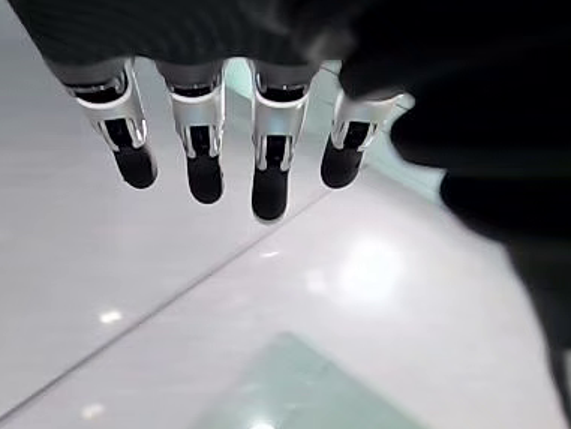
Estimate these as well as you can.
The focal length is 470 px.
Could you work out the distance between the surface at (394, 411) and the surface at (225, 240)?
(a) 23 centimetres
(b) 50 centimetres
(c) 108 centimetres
b
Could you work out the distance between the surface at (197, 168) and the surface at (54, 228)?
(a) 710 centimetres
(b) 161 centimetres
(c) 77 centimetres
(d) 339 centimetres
c
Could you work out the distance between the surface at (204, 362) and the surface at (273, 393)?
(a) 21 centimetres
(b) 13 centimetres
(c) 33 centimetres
b
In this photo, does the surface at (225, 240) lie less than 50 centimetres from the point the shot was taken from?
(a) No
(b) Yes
a
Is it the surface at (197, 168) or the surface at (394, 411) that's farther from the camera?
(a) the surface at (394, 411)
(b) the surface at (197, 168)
a
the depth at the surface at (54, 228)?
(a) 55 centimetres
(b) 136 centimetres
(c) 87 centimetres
c
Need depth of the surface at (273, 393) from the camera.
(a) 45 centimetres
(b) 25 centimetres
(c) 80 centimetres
c
